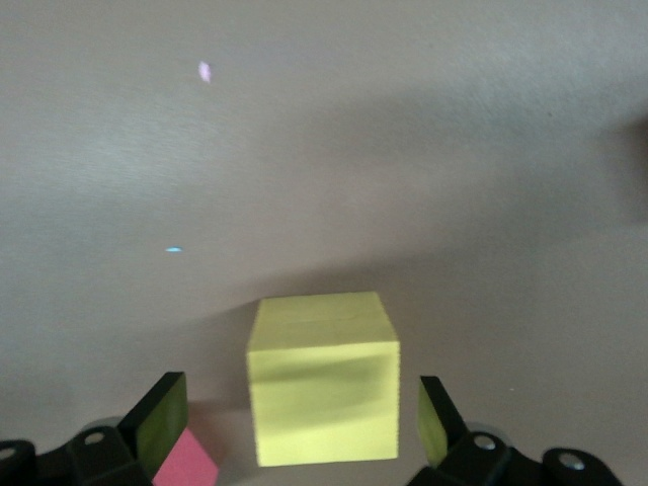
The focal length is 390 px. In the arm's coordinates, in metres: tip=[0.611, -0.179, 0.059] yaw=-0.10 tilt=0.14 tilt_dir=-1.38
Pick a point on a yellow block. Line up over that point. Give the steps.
Yellow block: at (321, 378)
Where the gripper would land: (302, 390)
Offset right in the picture ≈ 0.008 m
Offset up in the picture ≈ 0.006 m
Picture right, in the arm's axes = (cos(yaw), sin(yaw)) = (cos(-0.10), sin(-0.10)) = (0.995, -0.100)
Picture up, in the arm's axes = (-sin(yaw), cos(yaw)) = (0.100, 0.995)
Move = offset right * picture right + offset up * picture up = 0.008 * (0.995, -0.100) + 0.006 * (0.100, 0.995) = (0.009, 0.005) m
Goal = tip + move = (0.611, -0.179) + (0.009, 0.005) = (0.620, -0.174) m
Length of the move = sqrt(0.009^2 + 0.005^2) = 0.010 m
Lined up before moving (within 0.02 m)? 0.010 < 0.02, so yes
